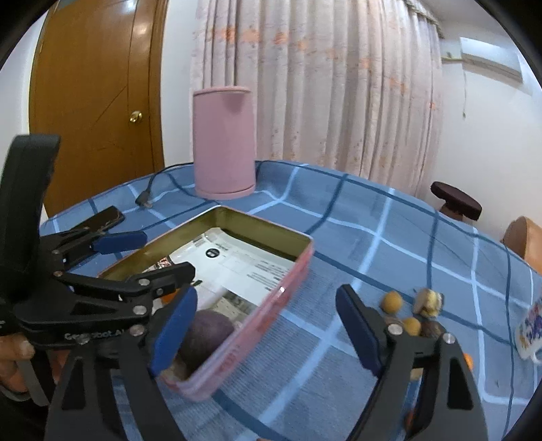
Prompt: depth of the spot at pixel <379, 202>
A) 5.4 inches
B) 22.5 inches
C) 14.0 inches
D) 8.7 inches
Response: C

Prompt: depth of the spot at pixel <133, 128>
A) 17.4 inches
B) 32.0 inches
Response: B

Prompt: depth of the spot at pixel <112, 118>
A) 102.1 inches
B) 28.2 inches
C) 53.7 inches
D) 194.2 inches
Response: B

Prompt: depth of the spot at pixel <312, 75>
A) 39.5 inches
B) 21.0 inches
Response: A

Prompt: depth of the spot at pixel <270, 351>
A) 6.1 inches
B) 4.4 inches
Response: A

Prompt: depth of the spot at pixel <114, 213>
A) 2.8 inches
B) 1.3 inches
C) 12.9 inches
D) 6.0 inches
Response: C

